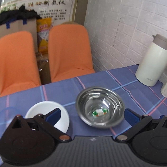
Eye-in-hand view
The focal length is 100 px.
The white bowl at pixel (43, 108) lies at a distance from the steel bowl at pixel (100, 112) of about 16.7 cm.
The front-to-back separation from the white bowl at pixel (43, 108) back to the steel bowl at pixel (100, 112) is 3.8 cm.
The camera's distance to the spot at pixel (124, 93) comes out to 36.5 cm.
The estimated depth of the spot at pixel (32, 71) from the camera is 64.6 cm.
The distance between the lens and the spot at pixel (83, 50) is 81.3 cm.
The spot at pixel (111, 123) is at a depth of 23.0 cm.
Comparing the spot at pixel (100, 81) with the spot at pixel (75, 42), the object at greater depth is the spot at pixel (75, 42).
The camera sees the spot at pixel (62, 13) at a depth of 90.6 cm.
